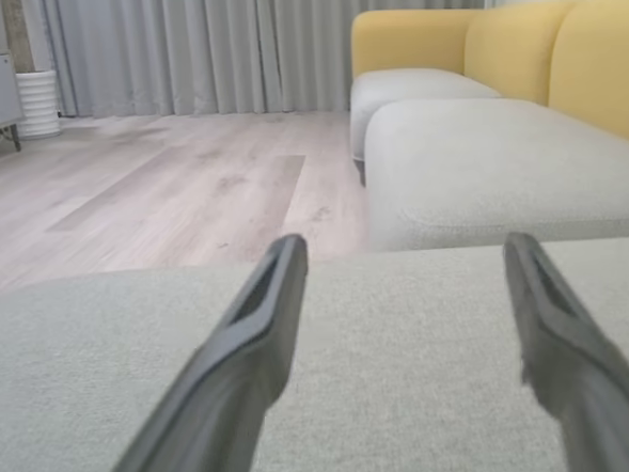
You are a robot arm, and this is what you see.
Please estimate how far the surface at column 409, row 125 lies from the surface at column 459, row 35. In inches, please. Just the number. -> 67.5
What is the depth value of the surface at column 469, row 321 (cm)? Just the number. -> 35.2
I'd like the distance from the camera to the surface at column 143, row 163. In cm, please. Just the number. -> 244.5
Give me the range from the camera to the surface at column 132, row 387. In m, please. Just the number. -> 0.336
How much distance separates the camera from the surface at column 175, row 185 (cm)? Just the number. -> 212.2
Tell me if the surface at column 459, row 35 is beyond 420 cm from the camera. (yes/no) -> No
